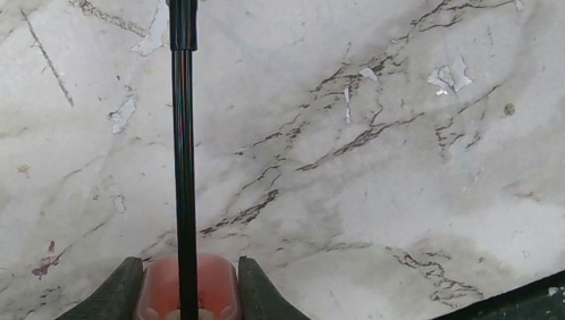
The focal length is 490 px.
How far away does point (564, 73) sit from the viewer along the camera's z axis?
191 mm

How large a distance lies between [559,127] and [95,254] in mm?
173

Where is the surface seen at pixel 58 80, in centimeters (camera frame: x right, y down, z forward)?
(-7.1, -2.6, 15.1)

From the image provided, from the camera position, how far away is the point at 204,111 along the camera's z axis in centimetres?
16.3

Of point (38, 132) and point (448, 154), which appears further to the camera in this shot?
point (448, 154)

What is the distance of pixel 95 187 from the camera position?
6.25 inches

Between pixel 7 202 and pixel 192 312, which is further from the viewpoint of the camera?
pixel 7 202

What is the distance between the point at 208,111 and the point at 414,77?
0.07 meters

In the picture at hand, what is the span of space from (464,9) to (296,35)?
0.189 feet

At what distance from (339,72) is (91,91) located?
0.08m

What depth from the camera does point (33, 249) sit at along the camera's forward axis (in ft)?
0.52

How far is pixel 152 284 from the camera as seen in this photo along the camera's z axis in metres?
0.12

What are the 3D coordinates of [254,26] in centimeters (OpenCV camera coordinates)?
(-1.0, -4.3, 16.3)

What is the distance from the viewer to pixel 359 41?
17.1 centimetres

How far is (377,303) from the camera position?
0.19 metres

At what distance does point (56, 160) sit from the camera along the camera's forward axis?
154mm

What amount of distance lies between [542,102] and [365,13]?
7.4cm

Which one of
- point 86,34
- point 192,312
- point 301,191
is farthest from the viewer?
point 301,191

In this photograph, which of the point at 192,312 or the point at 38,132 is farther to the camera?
the point at 38,132

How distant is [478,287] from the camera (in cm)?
19.9

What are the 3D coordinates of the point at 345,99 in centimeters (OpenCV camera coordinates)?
(2.1, -2.0, 17.4)

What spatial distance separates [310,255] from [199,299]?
6.1cm

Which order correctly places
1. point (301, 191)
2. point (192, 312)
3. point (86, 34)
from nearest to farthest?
point (192, 312) → point (86, 34) → point (301, 191)
